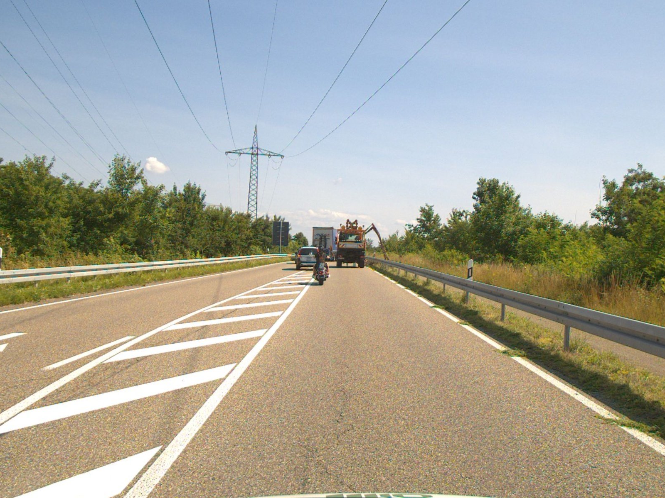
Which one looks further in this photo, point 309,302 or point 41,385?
point 309,302

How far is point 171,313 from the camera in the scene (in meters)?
15.2

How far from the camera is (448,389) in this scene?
289 inches

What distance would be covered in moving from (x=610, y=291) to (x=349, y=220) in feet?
132

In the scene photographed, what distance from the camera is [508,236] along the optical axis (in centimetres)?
5003

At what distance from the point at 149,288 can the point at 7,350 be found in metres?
13.9

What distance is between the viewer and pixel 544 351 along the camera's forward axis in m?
9.83

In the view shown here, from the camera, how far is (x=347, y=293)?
22.6 meters

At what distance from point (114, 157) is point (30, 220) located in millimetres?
7961

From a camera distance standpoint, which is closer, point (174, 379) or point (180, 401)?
point (180, 401)

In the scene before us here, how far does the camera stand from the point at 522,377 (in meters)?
8.01

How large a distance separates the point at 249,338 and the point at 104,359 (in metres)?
2.81

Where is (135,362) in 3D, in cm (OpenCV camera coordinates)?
(-255, 140, 873)

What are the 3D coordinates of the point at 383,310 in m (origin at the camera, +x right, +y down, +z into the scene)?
(1.29, 1.46, 16.85)

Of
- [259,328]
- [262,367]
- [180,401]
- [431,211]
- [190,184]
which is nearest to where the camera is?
[180,401]

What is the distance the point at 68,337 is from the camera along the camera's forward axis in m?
10.9

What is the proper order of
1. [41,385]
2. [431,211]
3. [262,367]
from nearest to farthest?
[41,385] → [262,367] → [431,211]

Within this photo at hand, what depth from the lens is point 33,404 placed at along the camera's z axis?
254 inches

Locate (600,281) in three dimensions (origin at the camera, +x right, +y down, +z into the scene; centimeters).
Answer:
(753, 88, 1874)

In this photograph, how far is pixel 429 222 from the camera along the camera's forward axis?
78.5 metres

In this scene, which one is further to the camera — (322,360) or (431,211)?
(431,211)

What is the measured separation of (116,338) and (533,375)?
6.58 m

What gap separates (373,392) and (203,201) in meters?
60.6
